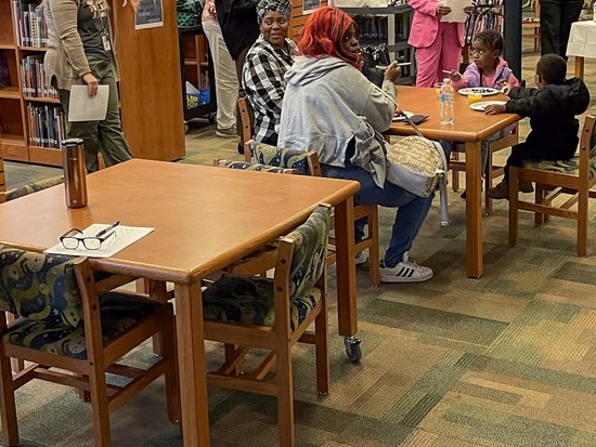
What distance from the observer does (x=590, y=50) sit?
25.7 ft

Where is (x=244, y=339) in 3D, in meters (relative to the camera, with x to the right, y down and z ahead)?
(-0.16, 0.34, 2.90)

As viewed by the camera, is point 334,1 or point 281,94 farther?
point 334,1

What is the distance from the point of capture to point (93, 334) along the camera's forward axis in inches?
106

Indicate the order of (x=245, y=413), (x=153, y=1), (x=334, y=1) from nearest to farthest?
(x=245, y=413)
(x=153, y=1)
(x=334, y=1)

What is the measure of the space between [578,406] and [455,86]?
2.24 metres

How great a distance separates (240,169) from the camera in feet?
11.8

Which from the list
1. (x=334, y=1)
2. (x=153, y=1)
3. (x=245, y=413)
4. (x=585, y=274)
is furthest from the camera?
(x=334, y=1)

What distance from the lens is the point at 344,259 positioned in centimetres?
339

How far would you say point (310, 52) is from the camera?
12.4ft

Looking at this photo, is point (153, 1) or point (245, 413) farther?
point (153, 1)

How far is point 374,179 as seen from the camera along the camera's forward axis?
3883 millimetres

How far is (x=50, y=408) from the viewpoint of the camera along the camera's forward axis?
11.0ft

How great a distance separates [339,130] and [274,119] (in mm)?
679

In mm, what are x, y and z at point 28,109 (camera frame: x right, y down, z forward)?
(-1870, -795, 6677)

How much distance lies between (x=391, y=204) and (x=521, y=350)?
0.88 metres

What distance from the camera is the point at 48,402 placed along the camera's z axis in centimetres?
339

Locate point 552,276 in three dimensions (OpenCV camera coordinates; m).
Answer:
(1.14, 0.24, 4.31)

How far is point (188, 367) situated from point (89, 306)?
0.32m

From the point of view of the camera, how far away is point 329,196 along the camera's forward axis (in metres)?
3.12

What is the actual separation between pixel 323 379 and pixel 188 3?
16.0 ft

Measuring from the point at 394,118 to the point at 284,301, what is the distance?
1710mm

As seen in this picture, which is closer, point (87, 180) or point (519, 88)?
point (87, 180)
